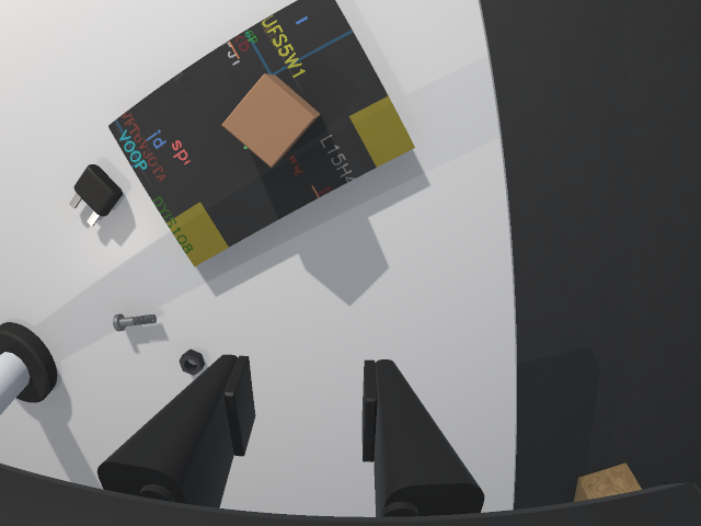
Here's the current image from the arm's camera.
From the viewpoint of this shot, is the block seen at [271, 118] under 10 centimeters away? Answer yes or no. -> No
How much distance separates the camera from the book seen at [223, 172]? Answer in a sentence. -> The range from the camera to the book seen at [223, 172] is 31.9 centimeters.
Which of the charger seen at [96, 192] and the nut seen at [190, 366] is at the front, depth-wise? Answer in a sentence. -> Measured from the camera, the closer of the charger seen at [96, 192] and the nut seen at [190, 366] is the charger.
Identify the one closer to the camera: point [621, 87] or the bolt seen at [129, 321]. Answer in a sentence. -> Comparing point [621, 87] and the bolt seen at [129, 321], the smaller distance from the camera belongs to the bolt seen at [129, 321].
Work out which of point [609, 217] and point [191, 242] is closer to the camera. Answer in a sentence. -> Comparing point [609, 217] and point [191, 242], the smaller distance from the camera belongs to point [191, 242].
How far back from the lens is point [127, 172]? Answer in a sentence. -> The estimated depth of point [127, 172] from the camera is 33.3 centimeters.
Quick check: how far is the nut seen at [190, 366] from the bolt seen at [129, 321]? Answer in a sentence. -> The distance of the nut seen at [190, 366] from the bolt seen at [129, 321] is about 6.7 centimeters.
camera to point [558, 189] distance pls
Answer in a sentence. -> Point [558, 189] has a depth from the camera of 112.4 centimeters.
